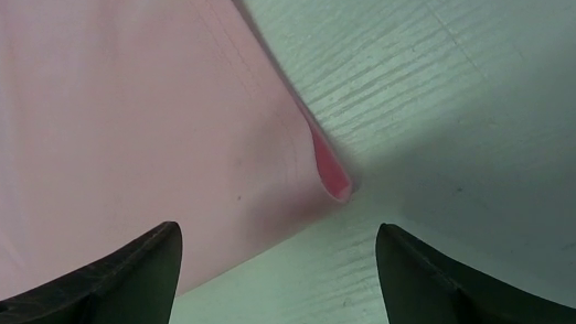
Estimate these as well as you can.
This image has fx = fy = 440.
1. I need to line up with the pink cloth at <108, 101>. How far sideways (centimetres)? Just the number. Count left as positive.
8.0
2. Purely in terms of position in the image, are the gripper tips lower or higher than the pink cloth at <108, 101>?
lower
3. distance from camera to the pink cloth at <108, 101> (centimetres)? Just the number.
21.1
